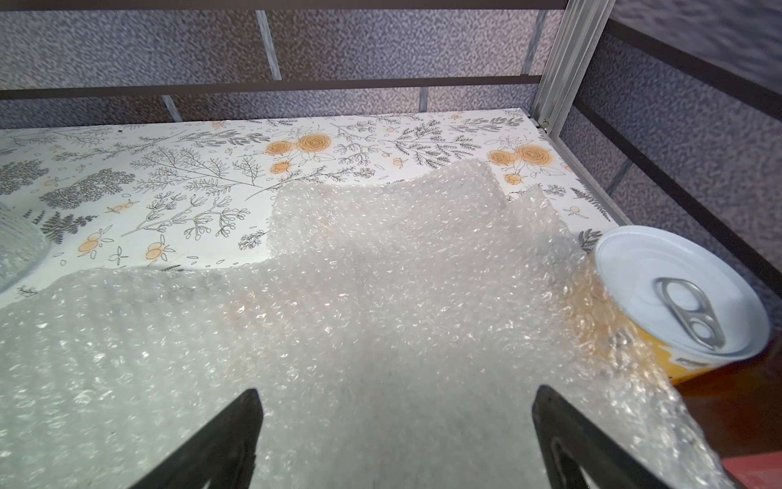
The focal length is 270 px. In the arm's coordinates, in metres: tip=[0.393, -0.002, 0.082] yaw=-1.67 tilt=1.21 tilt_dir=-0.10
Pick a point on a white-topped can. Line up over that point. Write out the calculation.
White-topped can: at (680, 292)
Going straight down, the gripper lands at: (395, 434)
Error right in the image ≈ 0.145 m
Error up in the image ≈ 0.053 m
Image right, in the arm's axes = (cos(yaw), sin(yaw)) = (cos(-1.67), sin(-1.67)) = (-0.099, -0.995)
Image up, in the arm's axes = (-sin(yaw), cos(yaw)) = (0.995, -0.099)
Move = error right * image right + error up * image up = 0.145 * (-0.099, -0.995) + 0.053 * (0.995, -0.099) = (0.038, -0.150) m
Goal = tip + move = (0.393, -0.002) + (0.038, -0.150) = (0.431, -0.152) m
Length of the move = sqrt(0.038^2 + (-0.150)^2) = 0.155 m
Lined up before the move (within 0.02 m)? 0.155 >= 0.02, so no
